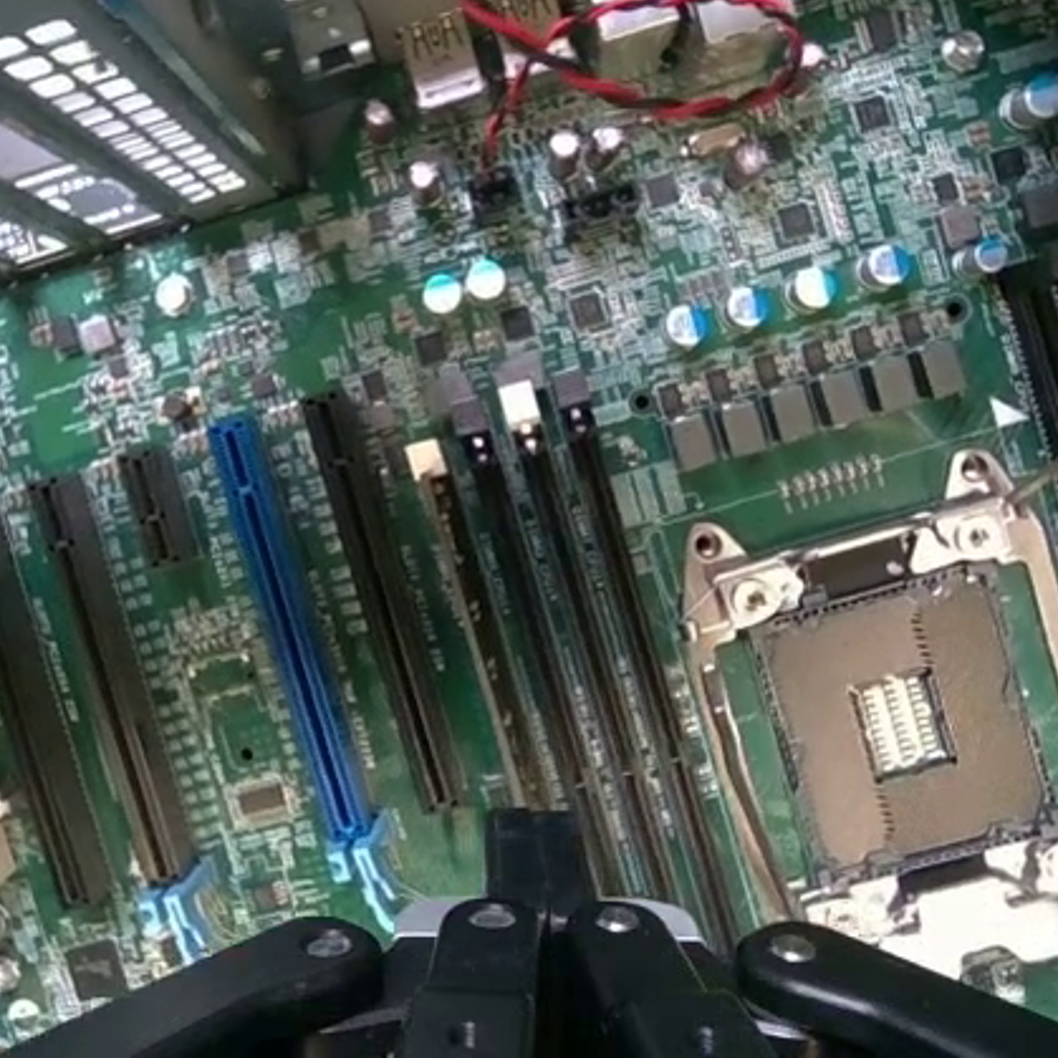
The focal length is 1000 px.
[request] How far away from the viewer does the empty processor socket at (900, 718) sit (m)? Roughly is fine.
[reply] 0.21 meters
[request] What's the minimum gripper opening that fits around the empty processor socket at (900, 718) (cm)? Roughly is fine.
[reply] 5 centimeters
